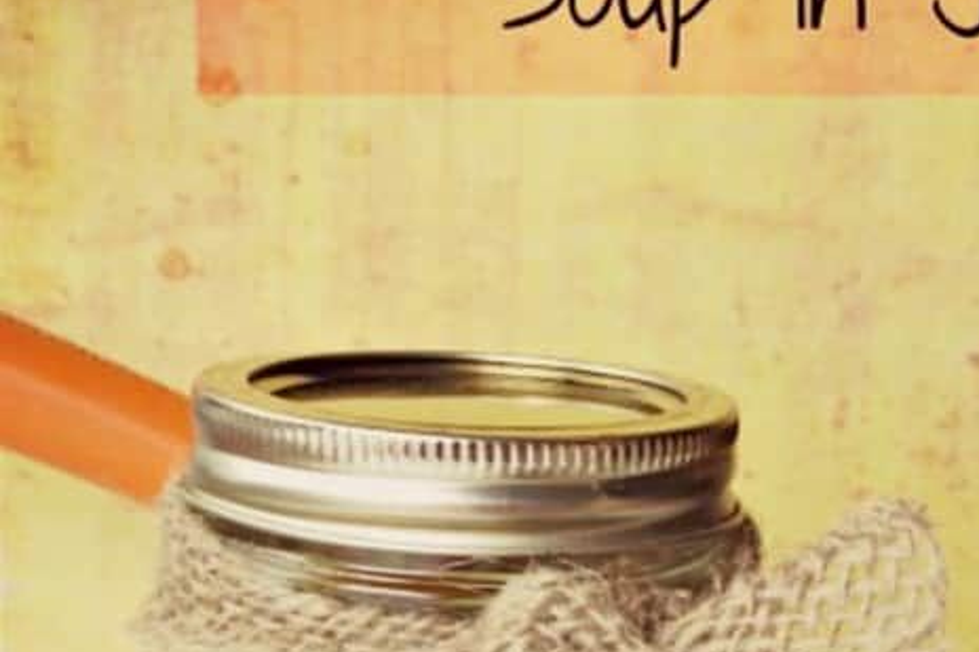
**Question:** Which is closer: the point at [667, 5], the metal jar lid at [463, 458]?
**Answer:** The nearer one is the metal jar lid at [463, 458].

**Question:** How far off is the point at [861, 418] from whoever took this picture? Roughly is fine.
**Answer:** That's 69 centimetres.

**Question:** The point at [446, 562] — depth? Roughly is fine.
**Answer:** Roughly 50 centimetres.

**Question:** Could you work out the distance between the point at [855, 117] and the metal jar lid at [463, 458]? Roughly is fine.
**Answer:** Estimated: 20 centimetres.

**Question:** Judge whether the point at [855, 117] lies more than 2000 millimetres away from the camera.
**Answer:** no

